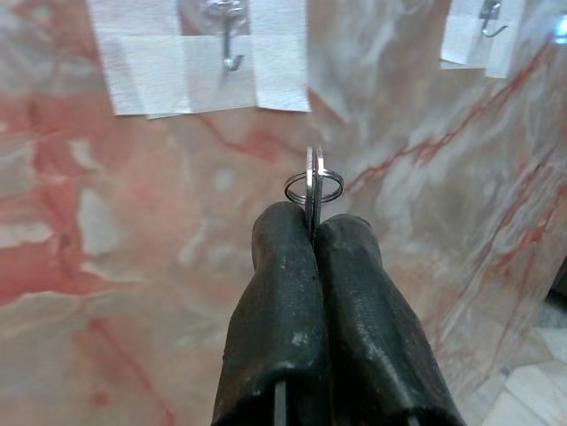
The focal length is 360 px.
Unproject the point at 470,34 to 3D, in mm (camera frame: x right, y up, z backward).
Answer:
(138, 132, -263)

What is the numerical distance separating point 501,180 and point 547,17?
0.519 ft

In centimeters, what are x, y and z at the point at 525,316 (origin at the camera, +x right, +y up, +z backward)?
(47.3, -20.4, -69.7)

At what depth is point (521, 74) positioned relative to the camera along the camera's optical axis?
325 millimetres

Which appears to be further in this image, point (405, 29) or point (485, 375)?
point (485, 375)

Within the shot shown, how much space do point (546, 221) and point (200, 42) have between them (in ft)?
1.863

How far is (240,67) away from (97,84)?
0.221 feet

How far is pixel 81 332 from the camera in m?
0.199

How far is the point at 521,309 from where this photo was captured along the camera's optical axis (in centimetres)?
65.4

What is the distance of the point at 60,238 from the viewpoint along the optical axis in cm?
17.2

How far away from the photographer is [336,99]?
8.78 inches

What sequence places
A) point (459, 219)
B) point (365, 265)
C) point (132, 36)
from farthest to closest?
point (459, 219) > point (132, 36) > point (365, 265)

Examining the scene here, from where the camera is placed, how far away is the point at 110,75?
15.5 centimetres

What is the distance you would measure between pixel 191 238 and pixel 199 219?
12 millimetres

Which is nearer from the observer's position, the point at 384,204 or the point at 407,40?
the point at 407,40

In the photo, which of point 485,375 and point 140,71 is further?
point 485,375

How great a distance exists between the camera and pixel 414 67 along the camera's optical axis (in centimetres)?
24.7

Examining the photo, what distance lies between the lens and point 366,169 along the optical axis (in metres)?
0.265

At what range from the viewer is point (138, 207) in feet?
0.610

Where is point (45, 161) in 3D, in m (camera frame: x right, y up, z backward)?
(-0.104, 0.022, -0.156)

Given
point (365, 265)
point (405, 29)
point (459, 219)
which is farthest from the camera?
point (459, 219)

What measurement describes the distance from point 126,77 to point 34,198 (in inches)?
2.66
